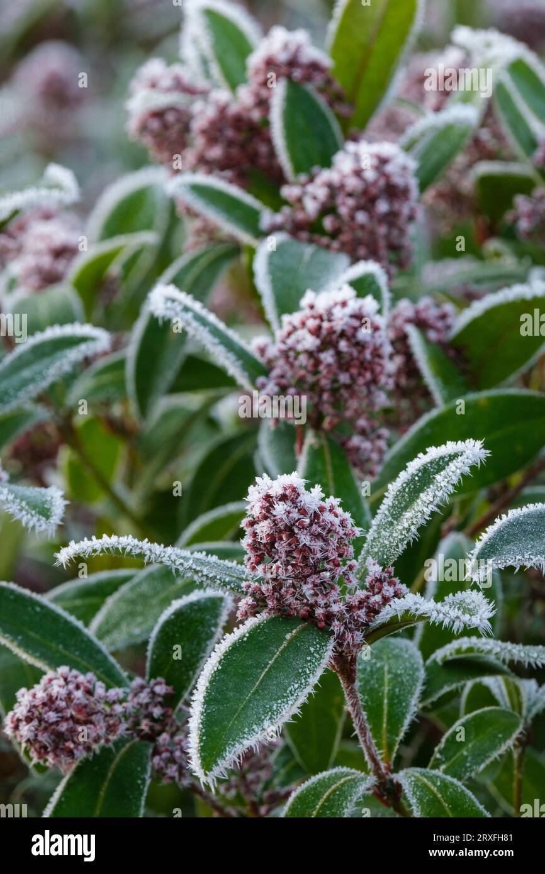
Prompt: Please report the distance between the lens and the glossy leaf at pixel <253, 688>. Round it. Say it as you would aloud.
Response: eighteen inches

Prompt: Does the glossy leaf at pixel <253, 688> have a width larger than 2 inches? Yes or no?
Response: no

Prompt: What's the z-distance of the plant stem at pixel <365, 739> from the camera? Round it. Say it as you would aloud.
Response: twenty inches

